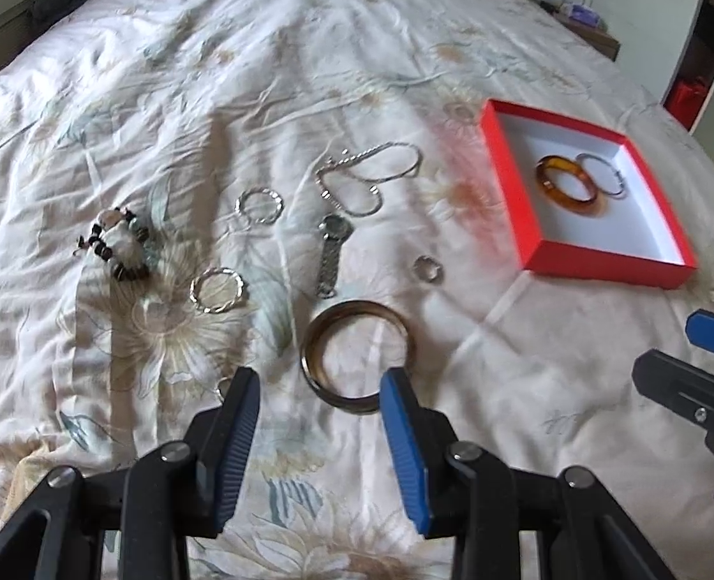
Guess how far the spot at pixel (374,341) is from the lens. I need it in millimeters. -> 259 millimeters
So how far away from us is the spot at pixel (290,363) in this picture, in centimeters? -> 25.1 centimeters
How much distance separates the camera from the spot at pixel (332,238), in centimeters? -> 30.9 centimeters
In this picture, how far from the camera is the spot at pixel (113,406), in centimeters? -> 19.8 centimeters
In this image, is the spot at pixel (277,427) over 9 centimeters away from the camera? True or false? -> true
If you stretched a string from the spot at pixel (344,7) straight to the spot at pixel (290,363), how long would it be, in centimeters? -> 74.6 centimeters
